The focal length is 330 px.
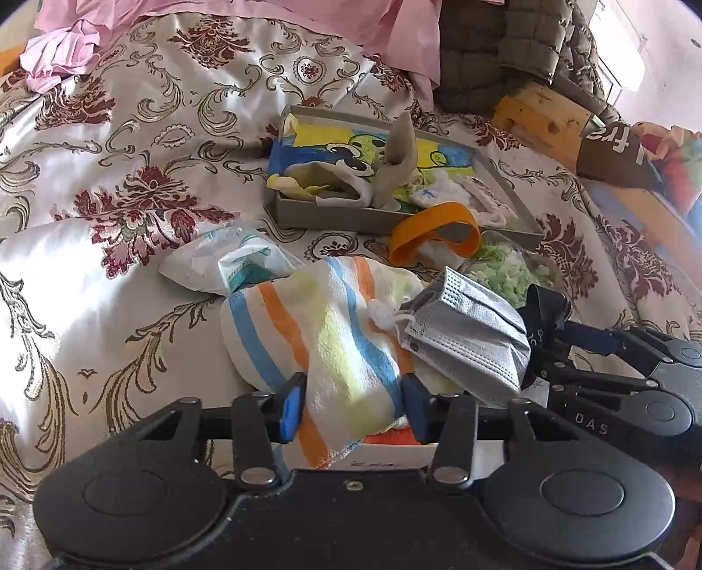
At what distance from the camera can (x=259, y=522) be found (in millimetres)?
47

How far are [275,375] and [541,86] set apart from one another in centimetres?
84.1

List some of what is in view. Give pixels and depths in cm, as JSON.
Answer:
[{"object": "striped towel", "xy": [320, 333], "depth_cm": 15.6}, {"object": "grey tray", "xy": [509, 189], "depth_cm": 46.2}, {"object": "grey face mask", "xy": [465, 337], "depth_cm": 17.6}, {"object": "orange strap", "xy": [434, 232], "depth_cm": 30.3}, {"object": "beige sock", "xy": [395, 162], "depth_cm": 32.5}, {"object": "white packet", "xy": [219, 263], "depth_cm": 19.6}]

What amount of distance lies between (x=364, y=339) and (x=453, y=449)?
0.097 m

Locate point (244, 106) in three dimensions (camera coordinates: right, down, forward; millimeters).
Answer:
(-163, -290, 402)

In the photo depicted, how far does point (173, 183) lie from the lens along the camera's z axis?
0.960ft

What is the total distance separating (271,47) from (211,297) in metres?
0.542

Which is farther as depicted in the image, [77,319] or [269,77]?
[269,77]

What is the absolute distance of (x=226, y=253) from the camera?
0.201m

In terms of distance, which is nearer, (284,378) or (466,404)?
(466,404)

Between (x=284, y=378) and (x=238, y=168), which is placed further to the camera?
(x=238, y=168)

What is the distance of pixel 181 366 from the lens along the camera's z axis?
17.1 centimetres

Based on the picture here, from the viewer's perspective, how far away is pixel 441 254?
0.316 metres

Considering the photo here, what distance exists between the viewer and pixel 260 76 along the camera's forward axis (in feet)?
1.402

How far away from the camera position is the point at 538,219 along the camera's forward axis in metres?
0.456

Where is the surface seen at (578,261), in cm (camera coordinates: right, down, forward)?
(31.8, -5.9, 38.8)

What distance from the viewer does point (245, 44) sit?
43.5 cm

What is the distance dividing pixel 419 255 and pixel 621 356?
214mm
